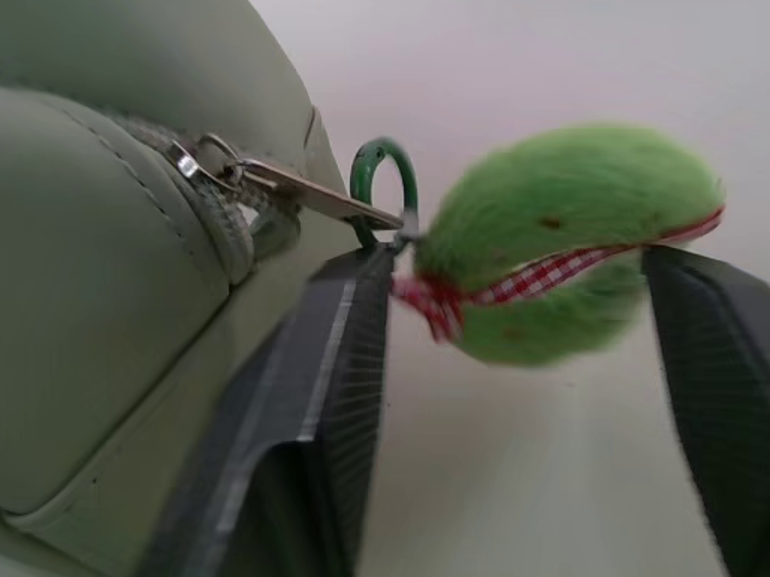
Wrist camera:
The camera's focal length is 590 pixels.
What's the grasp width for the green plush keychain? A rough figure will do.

Approximately 0.05m.

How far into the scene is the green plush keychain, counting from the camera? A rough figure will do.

Approximately 0.10m.

